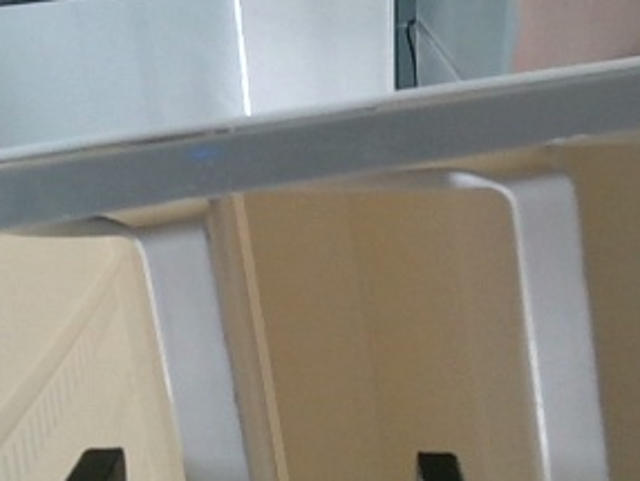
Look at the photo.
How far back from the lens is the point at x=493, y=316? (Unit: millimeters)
187 millimeters.
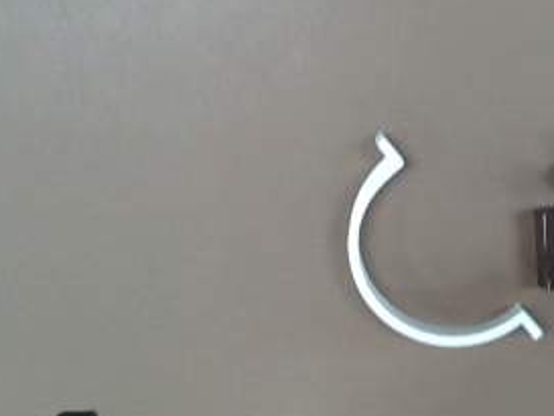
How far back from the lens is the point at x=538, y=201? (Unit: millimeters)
598 millimeters.
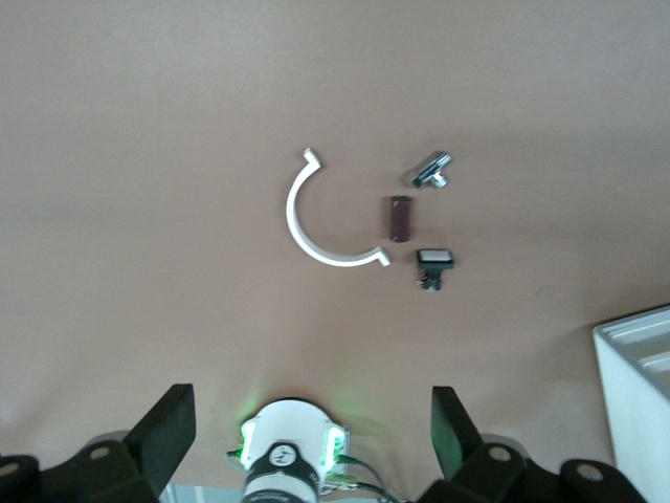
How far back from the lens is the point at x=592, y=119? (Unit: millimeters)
523 millimeters.
